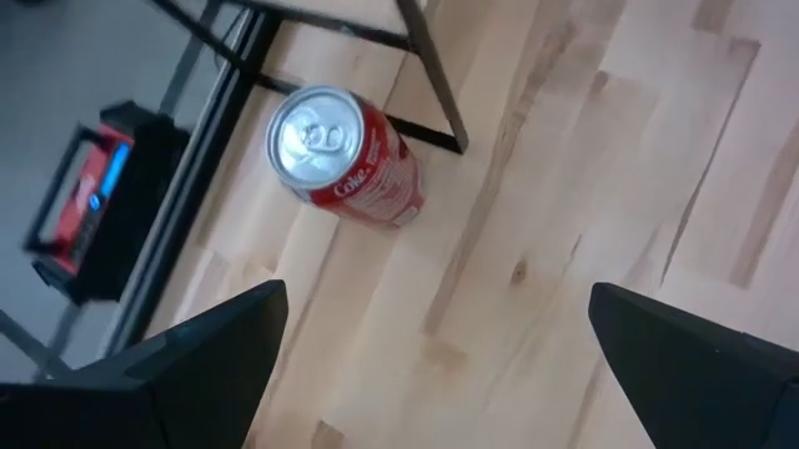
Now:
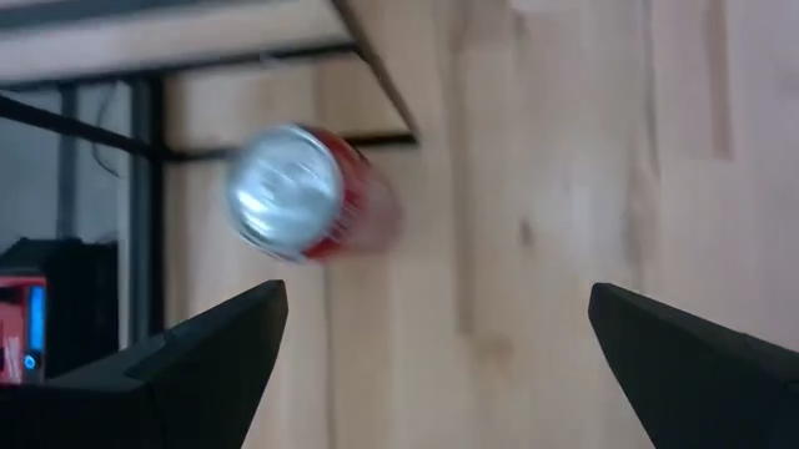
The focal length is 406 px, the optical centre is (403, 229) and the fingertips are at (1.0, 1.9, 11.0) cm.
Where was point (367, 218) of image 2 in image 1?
[375, 190]
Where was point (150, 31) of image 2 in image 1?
out of view
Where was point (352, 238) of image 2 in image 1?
[355, 202]
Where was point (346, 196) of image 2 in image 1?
[359, 162]
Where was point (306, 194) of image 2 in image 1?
[331, 149]
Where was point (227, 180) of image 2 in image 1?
[278, 113]
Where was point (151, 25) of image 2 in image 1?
out of view
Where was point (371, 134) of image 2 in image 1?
[420, 126]
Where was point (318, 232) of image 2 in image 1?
[327, 183]
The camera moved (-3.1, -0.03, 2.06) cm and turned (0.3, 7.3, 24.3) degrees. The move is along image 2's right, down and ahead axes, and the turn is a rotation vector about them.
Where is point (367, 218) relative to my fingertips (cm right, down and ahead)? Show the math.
Match in image 1: (375, 190)
Lens distortion: small
Without the rotation = (375, 190) rotated by (-0.3, -7.3, -24.3) degrees = (310, 218)
Parallax in x = 310 - 367 = -57 px
Pixels from centre = 310 - 403 = -93 px
Depth = (focal length · move right - pixels from centre · move ahead) / parallax = (406 · (-3.1) - (-93) · 2.06) / (-57) = (-1258.6 - (-191.58)) / (-57) = -1067.02 / (-57) = 18.7 cm
Right of the camera = (x - centre x) · depth / focal length = (367 - 403) · 18.7 / 406 = -1.7 cm
Down from the camera = (y - centre y) · depth / focal length = (218 - 229) · 18.7 / 406 = -0.5 cm
Offset = (right, down, depth) - fingertips = (-1.7, -0.5, 18.7) - (1.0, 1.9, 11.0) = (-2.7, -2.4, 7.7) cm
Between the fingers? no
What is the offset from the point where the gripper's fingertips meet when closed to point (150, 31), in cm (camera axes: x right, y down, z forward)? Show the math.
Match in image 1: out of view, so can't triangulate
Depth ≈ 15.6 cm
Right of the camera ≈ -9.9 cm
Down from the camera ≈ -7.7 cm
Offset = (right, down, depth) - fingertips = (-9.9, -7.7, 15.6) - (1.0, 1.9, 11.0) = (-10.9, -9.6, 4.6) cm
Between the fingers? no
